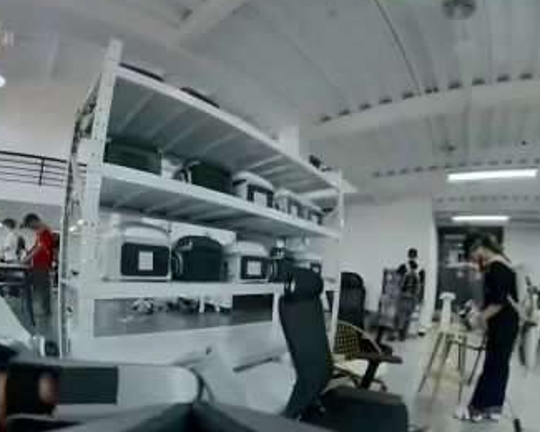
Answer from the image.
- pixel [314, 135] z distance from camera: 3.22 m
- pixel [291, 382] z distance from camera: 1.80 m
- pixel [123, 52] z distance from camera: 1.59 m
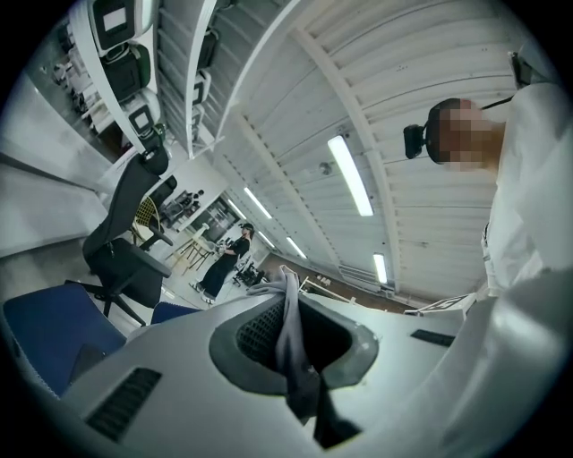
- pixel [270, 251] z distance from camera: 5.17 m
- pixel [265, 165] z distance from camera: 3.08 m
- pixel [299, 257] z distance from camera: 5.27 m
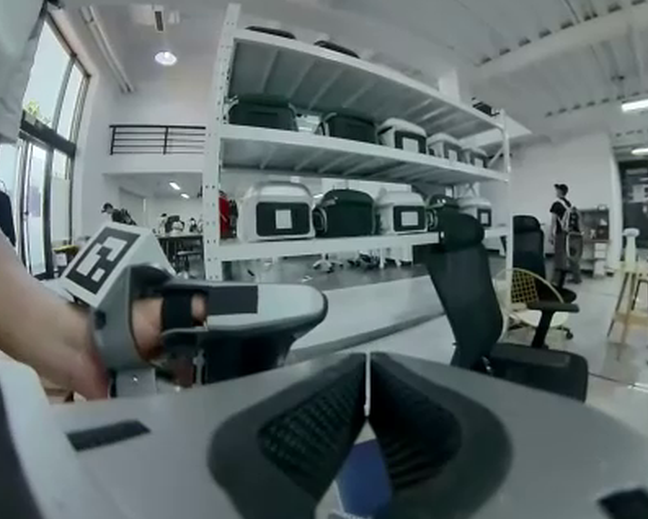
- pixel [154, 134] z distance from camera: 5.36 m
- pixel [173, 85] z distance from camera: 5.11 m
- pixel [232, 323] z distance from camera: 0.15 m
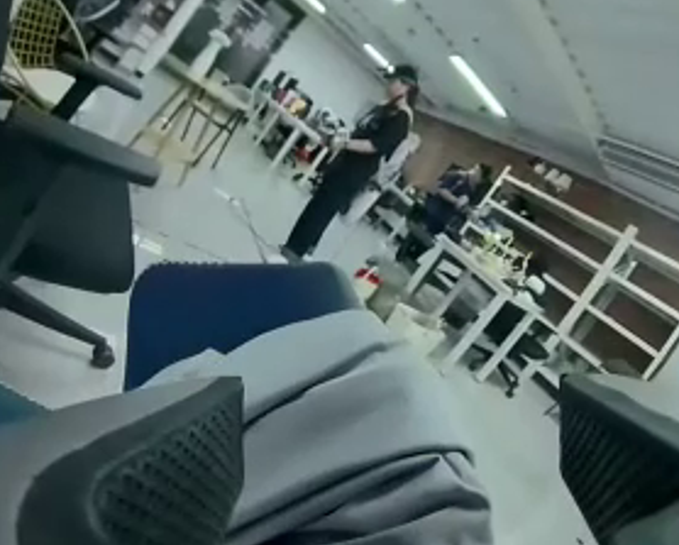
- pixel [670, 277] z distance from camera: 2.97 m
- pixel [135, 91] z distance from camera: 0.93 m
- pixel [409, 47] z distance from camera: 4.16 m
